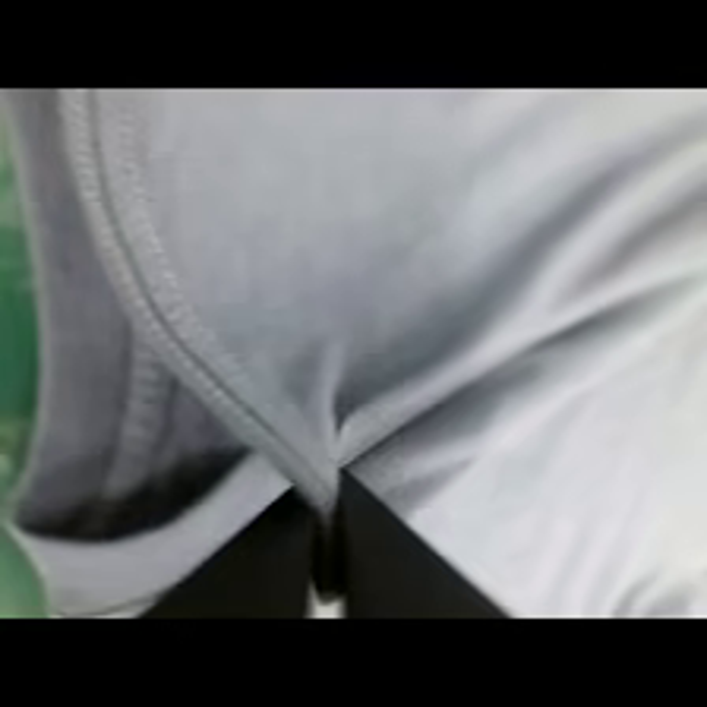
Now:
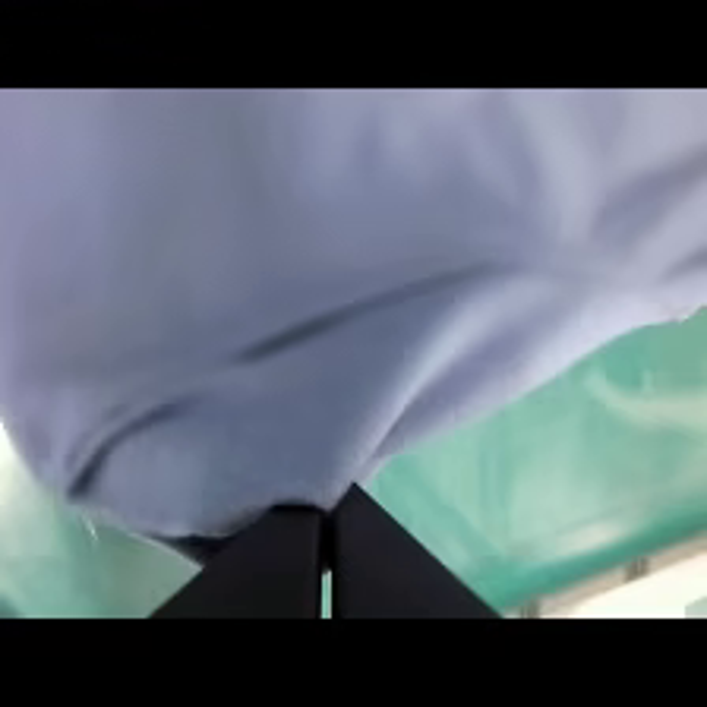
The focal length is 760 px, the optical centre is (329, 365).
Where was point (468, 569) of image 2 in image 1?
out of view
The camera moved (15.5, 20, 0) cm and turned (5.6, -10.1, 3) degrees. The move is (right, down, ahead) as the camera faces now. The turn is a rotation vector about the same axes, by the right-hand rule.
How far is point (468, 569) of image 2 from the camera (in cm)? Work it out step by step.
Same point in image 1: out of view, so can't triangulate
Depth by eye ≈ 37.2 cm
